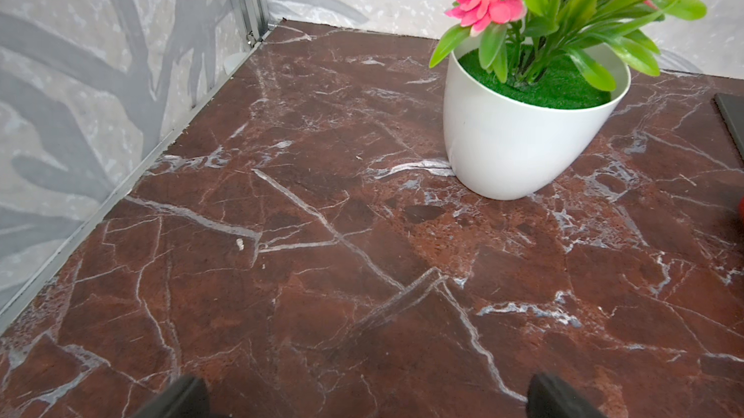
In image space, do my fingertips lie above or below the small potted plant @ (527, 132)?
The fingertips appear below the small potted plant @ (527, 132) in the picture.

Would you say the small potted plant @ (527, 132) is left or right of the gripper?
Should be right.

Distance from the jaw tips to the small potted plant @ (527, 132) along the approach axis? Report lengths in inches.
It's 4.2 in.

